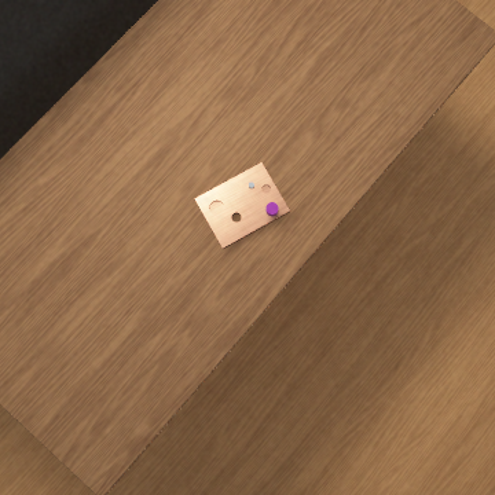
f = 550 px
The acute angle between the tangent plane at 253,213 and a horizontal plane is 0°.
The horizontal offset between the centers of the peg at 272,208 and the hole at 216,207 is 9.9 centimeters.
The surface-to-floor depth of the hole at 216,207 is 0.6 centimeters.
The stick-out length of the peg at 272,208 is 1.8 centimeters.
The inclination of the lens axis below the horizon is 81°.
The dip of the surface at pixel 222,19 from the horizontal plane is 0°.
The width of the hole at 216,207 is 2.7 centimeters.
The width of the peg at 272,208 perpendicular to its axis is 2.2 centimeters.
